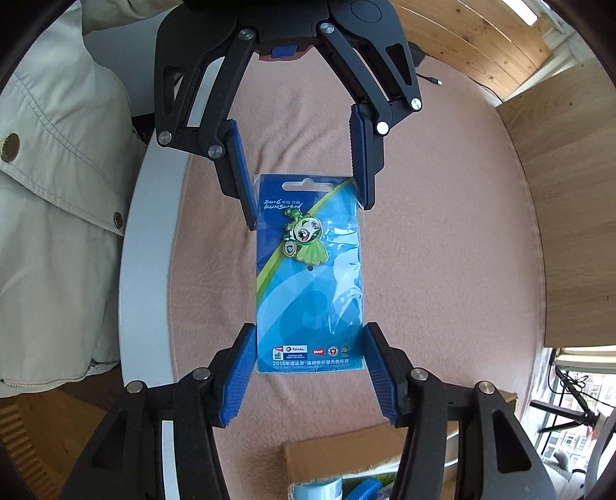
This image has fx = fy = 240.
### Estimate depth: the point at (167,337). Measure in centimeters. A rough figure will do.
16

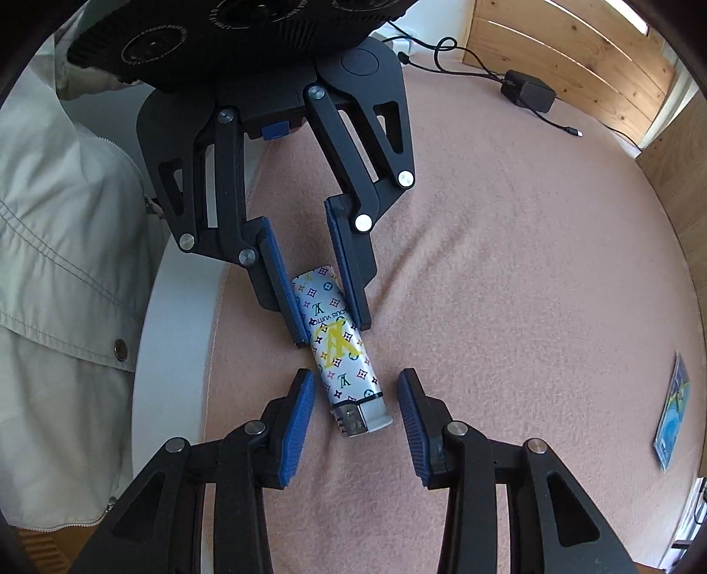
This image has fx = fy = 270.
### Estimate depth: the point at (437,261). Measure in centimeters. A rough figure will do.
14

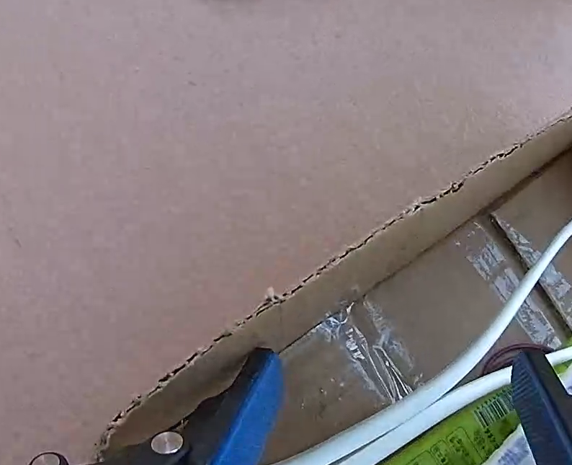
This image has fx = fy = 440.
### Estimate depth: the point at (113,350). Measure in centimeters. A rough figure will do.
15

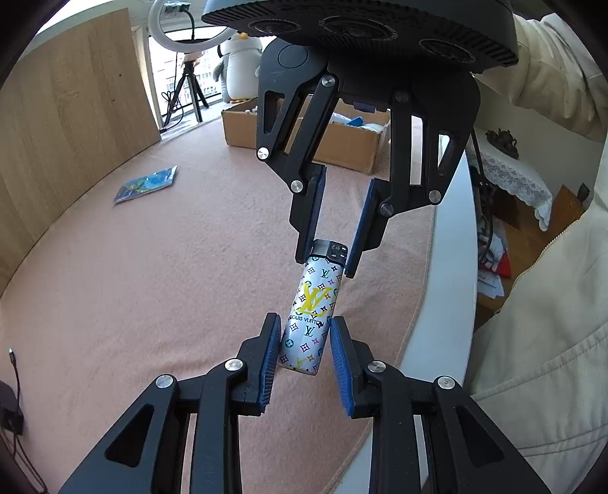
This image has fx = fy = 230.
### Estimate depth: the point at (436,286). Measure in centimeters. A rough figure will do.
19

